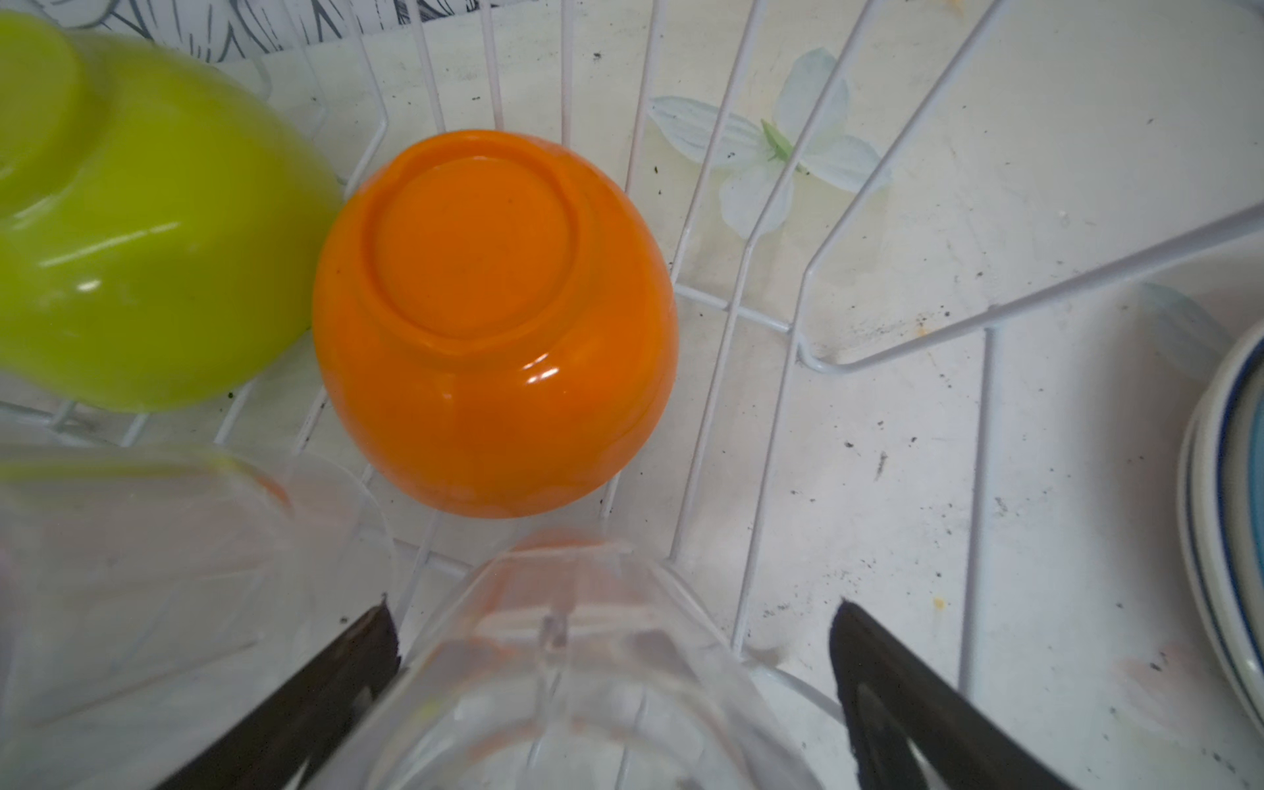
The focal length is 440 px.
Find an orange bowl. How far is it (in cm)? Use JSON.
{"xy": [494, 308], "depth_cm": 10.1}
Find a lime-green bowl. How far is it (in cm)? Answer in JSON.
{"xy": [168, 199], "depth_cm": 11.5}
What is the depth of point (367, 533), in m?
0.162
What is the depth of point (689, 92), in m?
0.220
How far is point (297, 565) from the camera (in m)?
0.159
